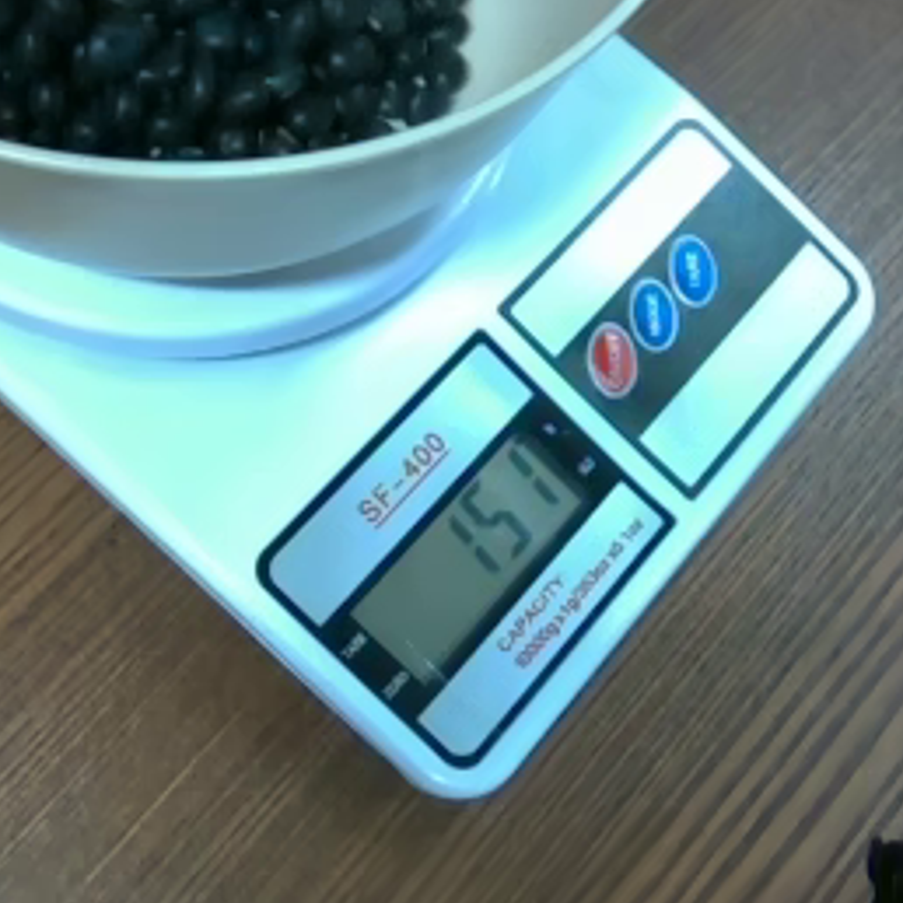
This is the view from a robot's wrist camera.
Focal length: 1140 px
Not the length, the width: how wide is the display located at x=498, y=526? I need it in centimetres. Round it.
2 centimetres

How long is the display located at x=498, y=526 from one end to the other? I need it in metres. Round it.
0.05 metres

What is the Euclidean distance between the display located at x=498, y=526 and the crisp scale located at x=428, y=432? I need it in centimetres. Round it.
2 centimetres

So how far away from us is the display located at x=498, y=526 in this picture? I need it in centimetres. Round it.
22 centimetres

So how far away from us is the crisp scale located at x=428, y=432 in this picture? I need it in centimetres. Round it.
22 centimetres

